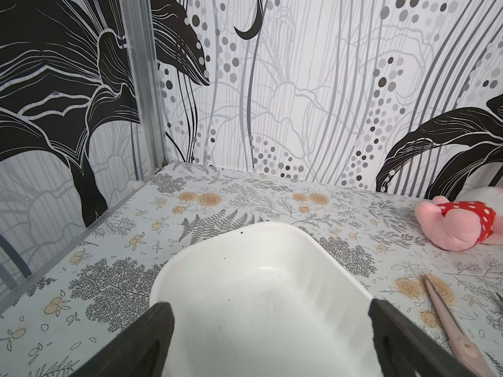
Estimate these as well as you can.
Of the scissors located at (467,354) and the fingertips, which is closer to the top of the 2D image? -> The fingertips are closer to the top edge than the scissors located at (467,354).
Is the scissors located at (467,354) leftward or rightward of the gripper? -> For the scissors located at (467,354), it's right.
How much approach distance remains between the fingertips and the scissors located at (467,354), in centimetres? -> Approximately 6.4 centimetres.
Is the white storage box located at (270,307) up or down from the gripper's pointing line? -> It's down.
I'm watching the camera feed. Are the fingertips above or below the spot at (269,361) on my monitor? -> In the camera image, the fingertips are above the spot at (269,361).
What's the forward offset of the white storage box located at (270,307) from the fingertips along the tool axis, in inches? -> Around 3.5 inches to go.
